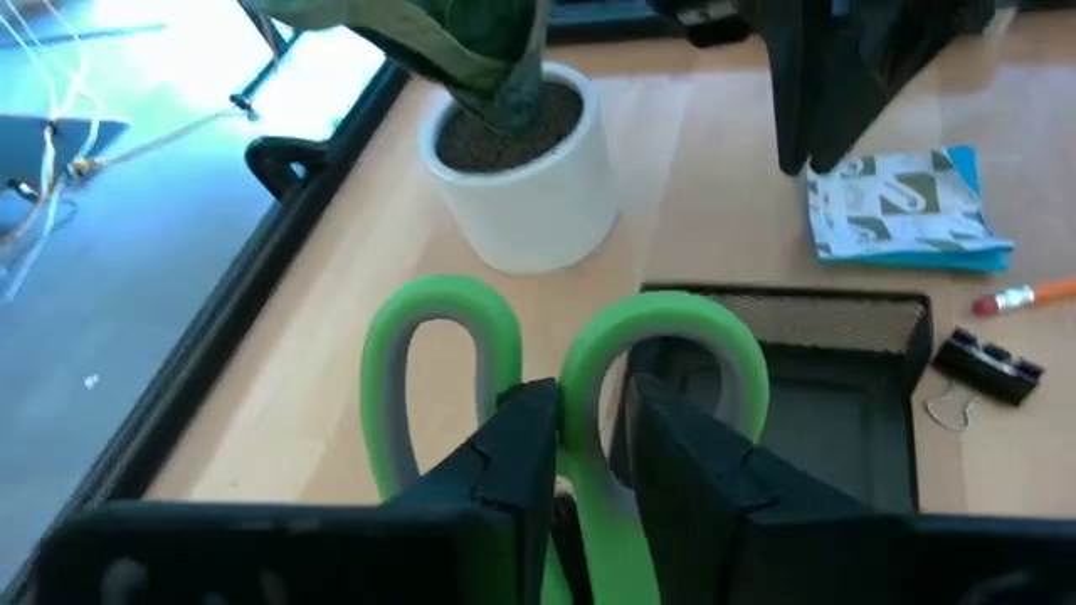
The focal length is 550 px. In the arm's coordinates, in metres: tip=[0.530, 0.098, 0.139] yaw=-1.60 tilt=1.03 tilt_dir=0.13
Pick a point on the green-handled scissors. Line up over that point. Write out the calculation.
Green-handled scissors: at (656, 320)
Spot straight below the gripper: (593, 402)
Gap right in the picture: about 0.015 m
Gap up in the picture: about 0.009 m
Picture right, in the arm's axes = (cos(yaw), sin(yaw)) = (cos(-1.60), sin(-1.60)) = (-0.029, -1.000)
Picture up, in the arm's axes = (-sin(yaw), cos(yaw)) = (1.000, -0.029)
Move = gap right * picture right + gap up * picture up = 0.015 * (-0.029, -1.000) + 0.009 * (1.000, -0.029) = (0.009, -0.015) m
Goal = tip + move = (0.530, 0.098) + (0.009, -0.015) = (0.539, 0.083) m
Length of the move = sqrt(0.009^2 + (-0.015)^2) = 0.017 m
Lined up before moving (within 0.02 m)? 0.017 < 0.02, so yes
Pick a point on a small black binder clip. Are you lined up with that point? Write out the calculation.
Small black binder clip: at (977, 363)
Spot straight below the gripper: (593, 402)
Gap right in the picture: about 0.138 m
Gap up in the picture: about 0.065 m
Picture right, in the arm's axes = (cos(yaw), sin(yaw)) = (cos(-1.60), sin(-1.60)) = (-0.029, -1.000)
Picture up, in the arm's axes = (-sin(yaw), cos(yaw)) = (1.000, -0.029)
Move = gap right * picture right + gap up * picture up = 0.138 * (-0.029, -1.000) + 0.065 * (1.000, -0.029) = (0.061, -0.140) m
Goal = tip + move = (0.530, 0.098) + (0.061, -0.140) = (0.591, -0.042) m
Length of the move = sqrt(0.061^2 + (-0.140)^2) = 0.153 m
Lined up (within 0.02 m)? 0.153 >= 0.02, so no
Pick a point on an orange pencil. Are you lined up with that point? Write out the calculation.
Orange pencil: at (1021, 296)
Spot straight below the gripper: (593, 402)
Gap right in the picture: about 0.169 m
Gap up in the picture: about 0.095 m
Picture right, in the arm's axes = (cos(yaw), sin(yaw)) = (cos(-1.60), sin(-1.60)) = (-0.029, -1.000)
Picture up, in the arm's axes = (-sin(yaw), cos(yaw)) = (1.000, -0.029)
Move = gap right * picture right + gap up * picture up = 0.169 * (-0.029, -1.000) + 0.095 * (1.000, -0.029) = (0.090, -0.172) m
Goal = tip + move = (0.530, 0.098) + (0.090, -0.172) = (0.620, -0.074) m
Length of the move = sqrt(0.090^2 + (-0.172)^2) = 0.194 m
Lined up (within 0.02 m)? 0.194 >= 0.02, so no
